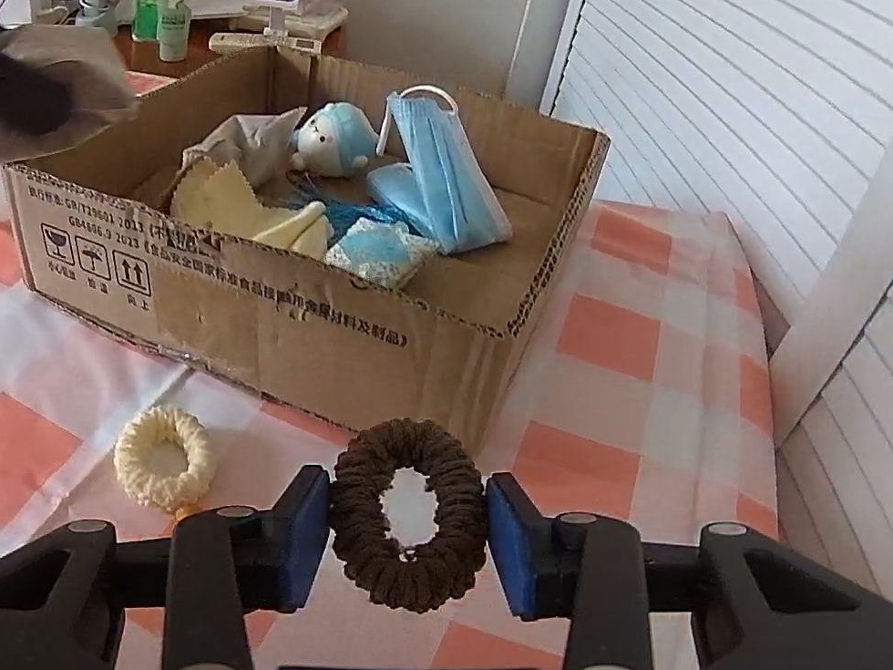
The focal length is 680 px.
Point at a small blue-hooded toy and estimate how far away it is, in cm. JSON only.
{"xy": [338, 140], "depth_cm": 40.6}
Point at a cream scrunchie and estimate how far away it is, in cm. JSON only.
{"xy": [160, 425], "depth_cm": 26.8}
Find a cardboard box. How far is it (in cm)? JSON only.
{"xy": [348, 350], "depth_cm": 25.9}
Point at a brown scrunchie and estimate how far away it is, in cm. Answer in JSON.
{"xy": [434, 572], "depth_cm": 13.5}
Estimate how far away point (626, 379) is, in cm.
34.5
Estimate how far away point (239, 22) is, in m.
0.843
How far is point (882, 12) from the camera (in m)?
0.330
